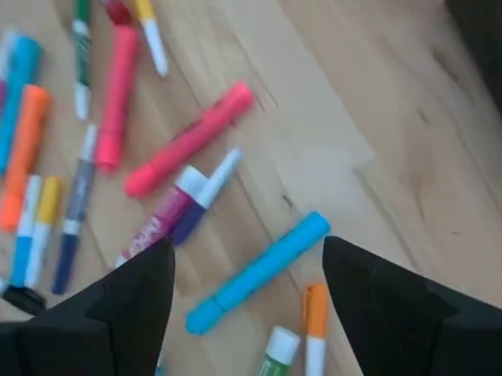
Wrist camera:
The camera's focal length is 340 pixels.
How should I move, left or right, to get my gripper in line with the light blue marker at <310, 231>? right
In the direction the gripper is pointing, how far off is the orange marker at <35, 94>? (Unit: centimetres) No need to be exact. 19
What would it take, sideways and vertically, for the arm to point at the orange marker at <35, 94>? (Unit: centimetres) No need to be exact. Count right and down as positive. -16, -3
What forward distance along the tool axis separates the fingertips from the light blue marker at <310, 231>? (Unit: centimetres) No need to be exact. 11
